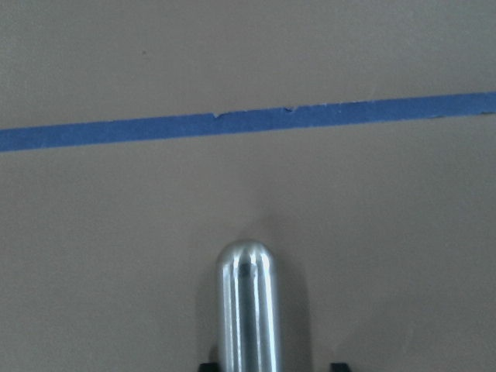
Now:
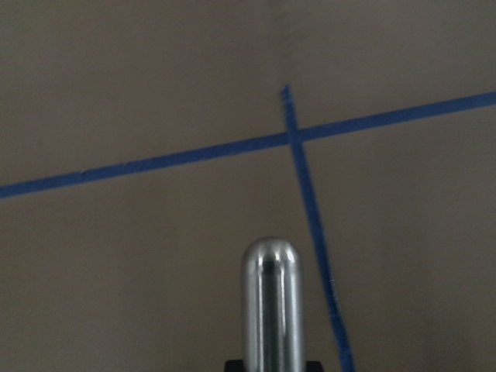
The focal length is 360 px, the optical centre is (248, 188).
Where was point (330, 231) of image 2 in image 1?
out of view
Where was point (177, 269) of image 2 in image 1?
[368, 303]
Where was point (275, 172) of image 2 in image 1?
out of view
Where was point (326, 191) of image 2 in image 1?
out of view
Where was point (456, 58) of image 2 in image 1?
out of view
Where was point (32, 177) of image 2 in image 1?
[120, 115]
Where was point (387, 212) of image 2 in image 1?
out of view
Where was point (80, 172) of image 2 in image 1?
[209, 116]
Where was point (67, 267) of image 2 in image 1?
[171, 283]
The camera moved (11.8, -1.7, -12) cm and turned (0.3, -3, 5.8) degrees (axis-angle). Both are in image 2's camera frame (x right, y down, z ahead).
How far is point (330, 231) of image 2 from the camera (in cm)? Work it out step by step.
Same point in image 1: out of view, so can't triangulate
Depth ≈ 26.8 cm
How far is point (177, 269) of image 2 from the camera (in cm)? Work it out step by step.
Same point in image 1: (368, 303)
Lens distortion: small
Without the rotation = (368, 303) rotated by (-0.3, 3, -5.8) degrees = (401, 293)
Shift in x = 401 - 177 = 224 px
Pixels from centre = 401 - 248 = 153 px
Depth = (focal length * move right - pixels from centre * move ahead) / shift = (360 * 11.8 - 153 * (-12)) / 224 = (4248 - (-1836)) / 224 = 6084 / 224 = 27.2 cm
